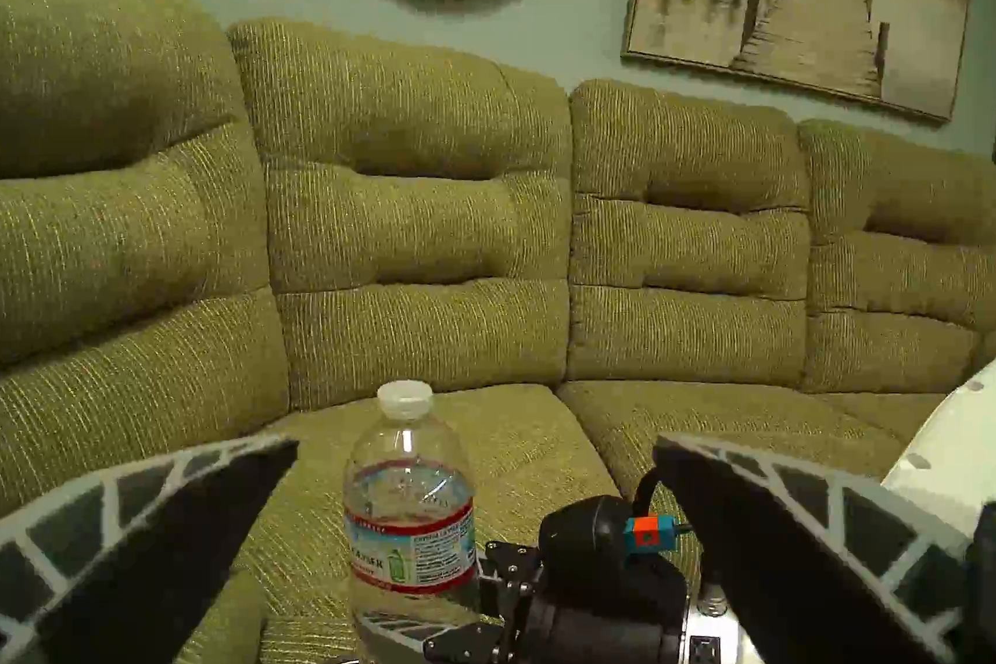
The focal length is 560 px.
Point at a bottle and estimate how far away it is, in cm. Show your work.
Location: (411, 509)
Edge pixels: (351, 558), (474, 550)
Span in pixels = sqrt((474 - 351)^2 + (558 - 550)^2) = 123 px
Physical span: about 6.2 cm
Distance = focal length * physical span / span in pixels = 560 * 6.2 / 123 = 28.2 cm
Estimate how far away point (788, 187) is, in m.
1.29
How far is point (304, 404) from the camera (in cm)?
93.9
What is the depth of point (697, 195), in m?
1.27
